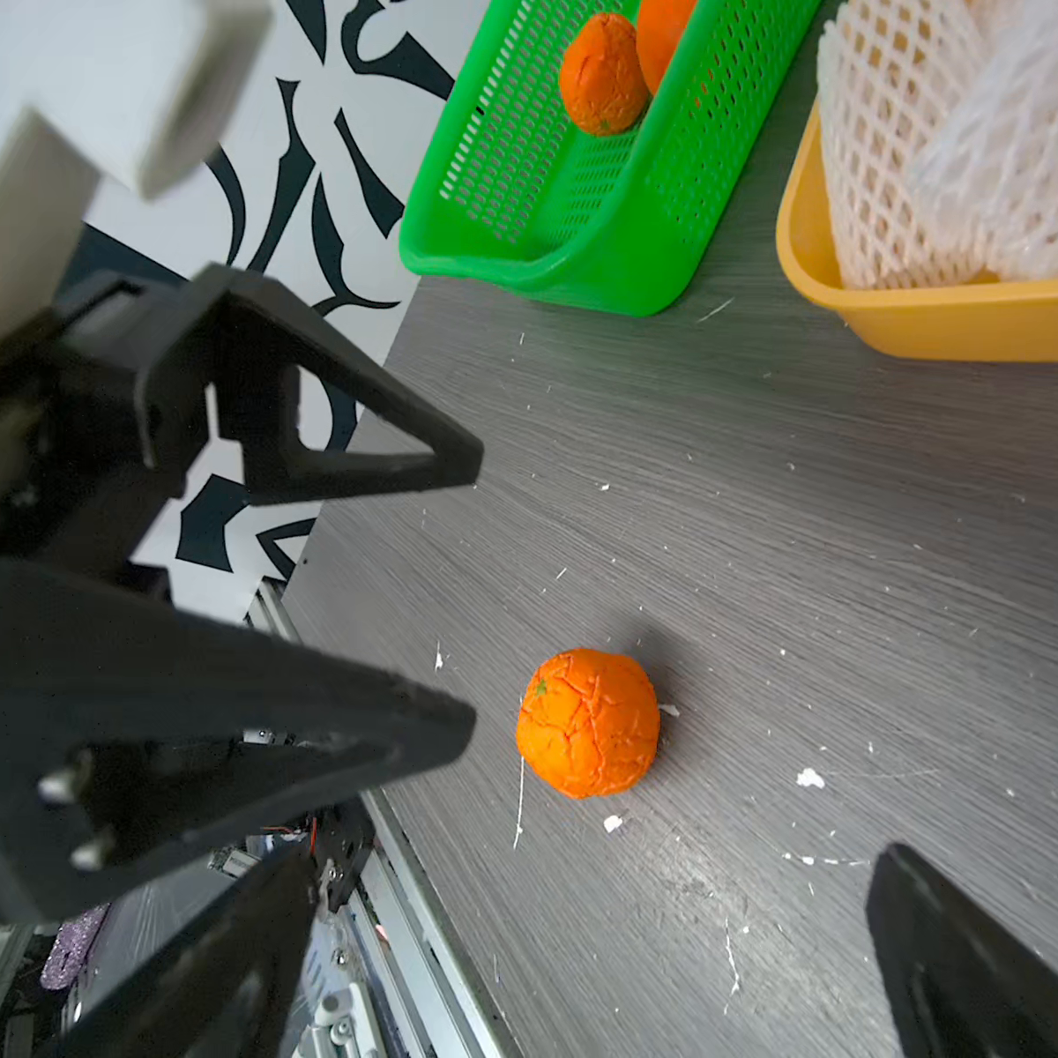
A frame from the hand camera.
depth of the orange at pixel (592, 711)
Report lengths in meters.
0.257
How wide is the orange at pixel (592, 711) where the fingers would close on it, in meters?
0.064
